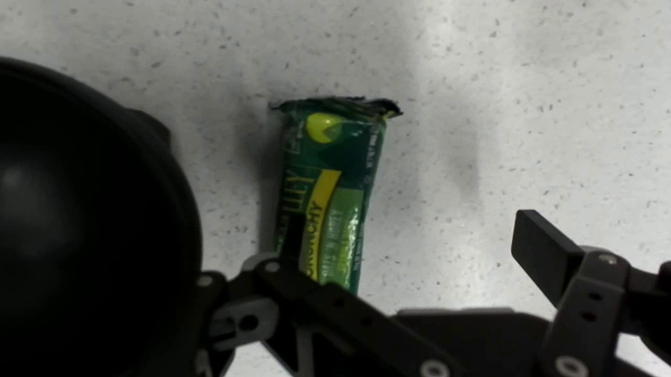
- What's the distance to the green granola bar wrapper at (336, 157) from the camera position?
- 15.6 centimetres
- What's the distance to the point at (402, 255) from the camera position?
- 19.4 centimetres
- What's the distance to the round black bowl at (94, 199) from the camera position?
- 17.0 centimetres
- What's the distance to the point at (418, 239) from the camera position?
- 19.2 centimetres
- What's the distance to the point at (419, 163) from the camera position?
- 18.1 centimetres
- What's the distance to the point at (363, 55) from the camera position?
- 16.8 centimetres
